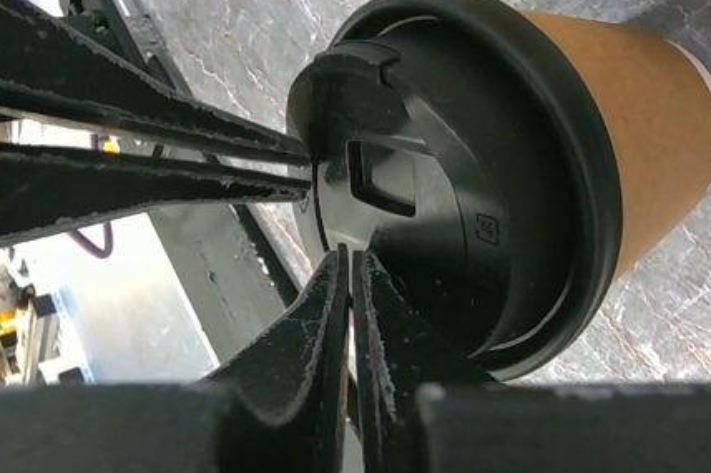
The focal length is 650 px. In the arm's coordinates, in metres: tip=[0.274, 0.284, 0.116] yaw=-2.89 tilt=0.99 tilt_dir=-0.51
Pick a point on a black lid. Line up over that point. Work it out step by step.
Black lid: at (454, 133)
Spot straight below the gripper: (356, 266)
Error right in the picture ≈ 0.035 m
Error up in the picture ≈ 0.037 m
Picture right, in the arm's axes = (cos(yaw), sin(yaw)) = (cos(-2.89), sin(-2.89)) = (-0.969, -0.249)
Picture up, in the arm's axes = (-sin(yaw), cos(yaw)) = (0.249, -0.969)
Move = error right × picture right + error up × picture up = 0.035 × (-0.969, -0.249) + 0.037 × (0.249, -0.969) = (-0.025, -0.045) m
Goal = tip + move = (0.274, 0.284) + (-0.025, -0.045) = (0.249, 0.239) m
Distance to move = √((-0.025)² + (-0.045)²) = 0.051 m
Lined up before the move (within 0.02 m)? 0.051 ≥ 0.02, so no
